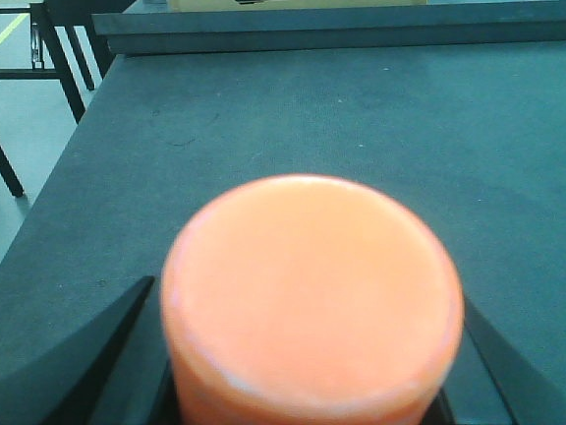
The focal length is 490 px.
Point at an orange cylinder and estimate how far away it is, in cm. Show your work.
Pixel: (313, 302)
Edge pixels: (161, 300), (462, 300)
Span in the image = 462 - 161 = 301 px
Real span ≈ 4.8 cm
Depth = focal length · real span / span in the image = 490 · 4.8 / 301 = 7.8 cm
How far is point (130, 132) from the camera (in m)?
0.733
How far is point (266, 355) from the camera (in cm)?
6.9
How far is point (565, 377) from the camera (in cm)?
42.6
